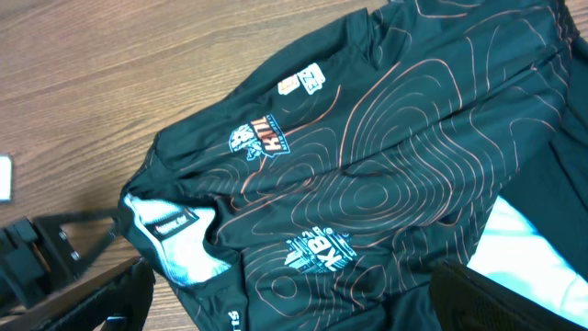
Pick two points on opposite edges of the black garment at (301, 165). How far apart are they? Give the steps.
Real size ~ 40.3 cm
Edge pixels: (143, 165), (522, 165)
Size in pixels = 522 - 143 = 379 px
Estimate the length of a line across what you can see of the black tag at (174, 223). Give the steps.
Real size ~ 5.3 cm
Edge pixels: (151, 234), (195, 215)
Size in pixels = sqrt((195 - 151)**2 + (234 - 215)**2) = 48 px
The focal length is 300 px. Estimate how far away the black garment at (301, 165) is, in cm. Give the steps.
Depth = focal length * real size / size in pixels = 300 * 40.3 / 379 = 31.9 cm
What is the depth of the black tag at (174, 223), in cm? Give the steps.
Depth = focal length * real size / size in pixels = 300 * 5.3 / 48 = 33.1 cm
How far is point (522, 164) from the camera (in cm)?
27.0
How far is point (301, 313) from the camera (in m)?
0.293
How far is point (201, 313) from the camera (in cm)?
30.7
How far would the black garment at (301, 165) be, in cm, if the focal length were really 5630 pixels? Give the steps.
Depth = focal length * real size / size in pixels = 5630 * 40.3 / 379 = 598.7 cm
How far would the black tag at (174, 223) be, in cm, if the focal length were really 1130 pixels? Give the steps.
Depth = focal length * real size / size in pixels = 1130 * 5.3 / 48 = 124.8 cm
